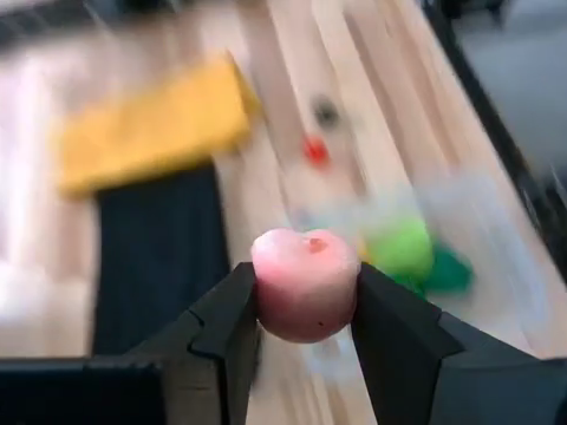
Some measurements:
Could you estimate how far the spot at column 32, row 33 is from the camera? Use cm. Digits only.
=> 54.6
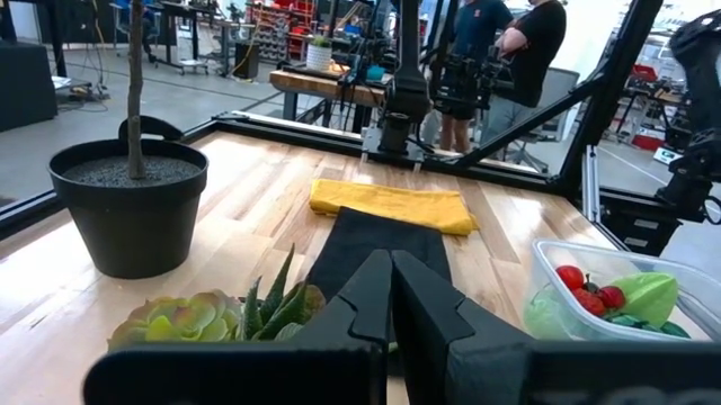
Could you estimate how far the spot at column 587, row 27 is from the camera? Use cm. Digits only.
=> 412.8
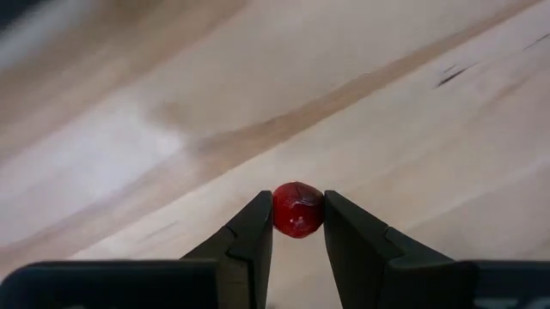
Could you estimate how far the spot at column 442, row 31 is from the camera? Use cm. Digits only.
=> 12.0
